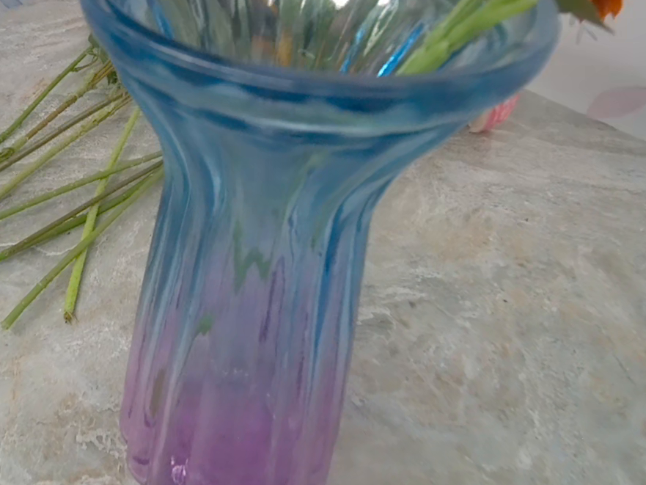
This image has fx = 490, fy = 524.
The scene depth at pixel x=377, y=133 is 9.2 centimetres.
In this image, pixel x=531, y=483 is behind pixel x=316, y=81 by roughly 21.0 centimetres.
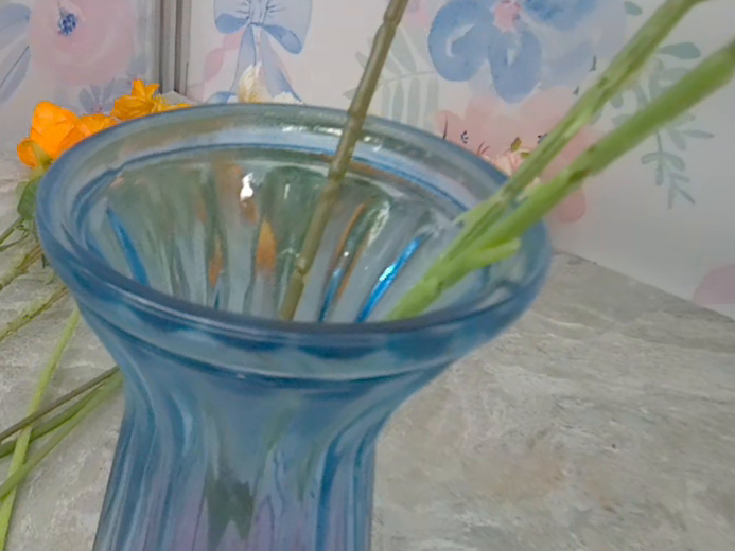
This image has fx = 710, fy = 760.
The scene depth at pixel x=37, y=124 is 62.3 centimetres.
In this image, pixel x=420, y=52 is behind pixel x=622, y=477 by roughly 28.0 centimetres.
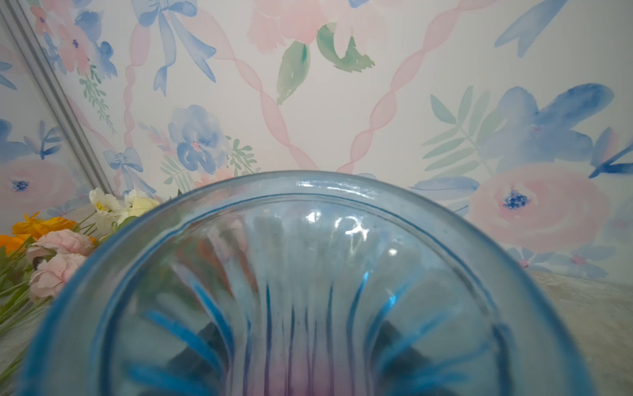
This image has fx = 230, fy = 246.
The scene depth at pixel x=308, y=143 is 39.9 centimetres.
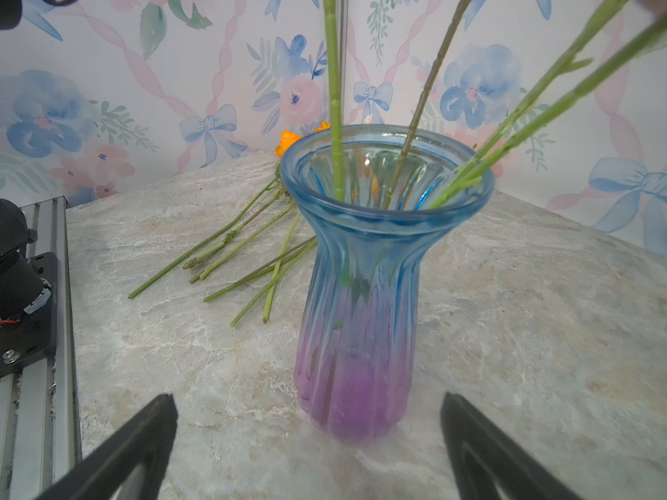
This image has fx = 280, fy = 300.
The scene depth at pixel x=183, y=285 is 37.4 centimetres.
